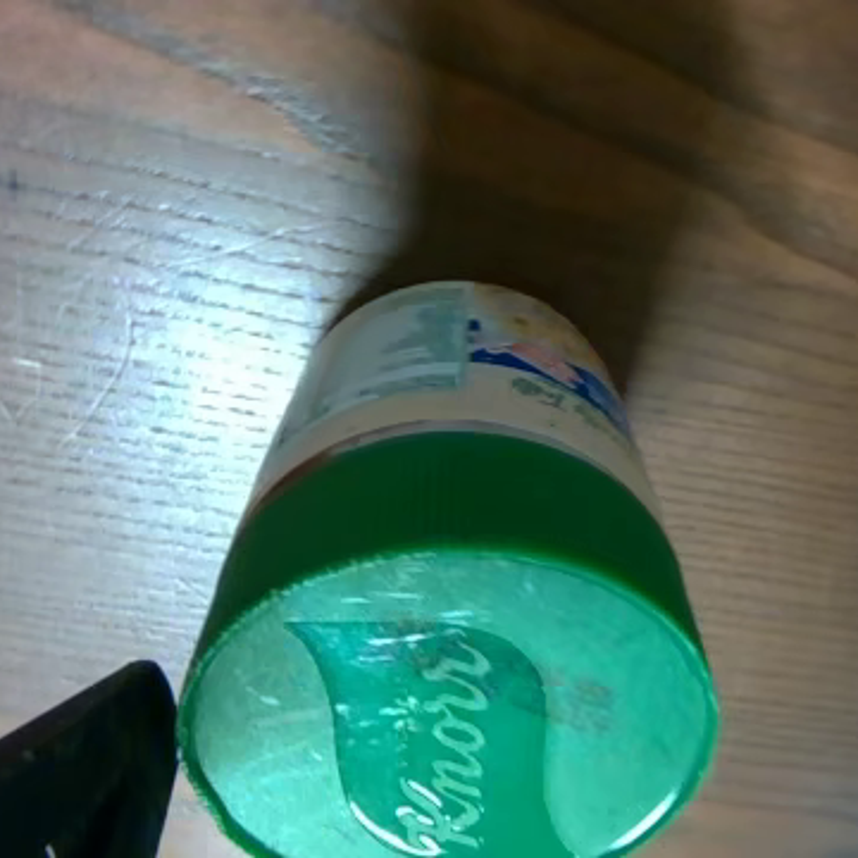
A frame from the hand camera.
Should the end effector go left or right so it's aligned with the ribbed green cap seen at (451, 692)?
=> Left.
